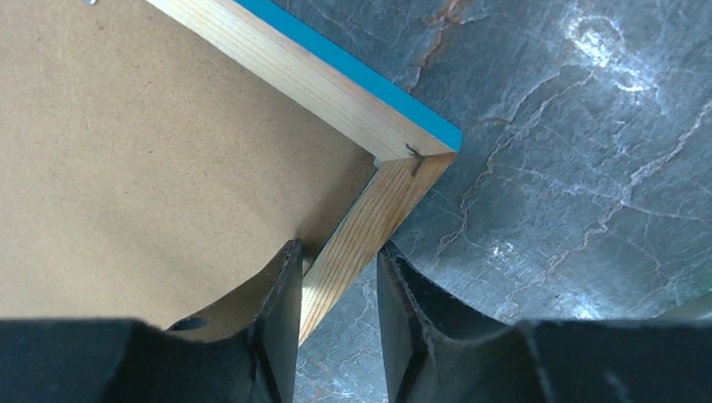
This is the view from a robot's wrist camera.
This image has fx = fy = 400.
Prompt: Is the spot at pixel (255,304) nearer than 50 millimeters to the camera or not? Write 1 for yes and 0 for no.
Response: 0

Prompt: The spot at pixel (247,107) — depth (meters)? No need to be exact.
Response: 0.14 meters.

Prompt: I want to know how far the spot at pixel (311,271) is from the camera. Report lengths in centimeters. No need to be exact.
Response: 15 centimeters.

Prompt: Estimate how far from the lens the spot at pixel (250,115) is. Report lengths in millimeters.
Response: 137 millimeters.

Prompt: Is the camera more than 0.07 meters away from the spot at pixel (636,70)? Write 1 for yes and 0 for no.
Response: 1

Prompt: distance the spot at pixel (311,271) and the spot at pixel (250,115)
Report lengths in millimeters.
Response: 62 millimeters.

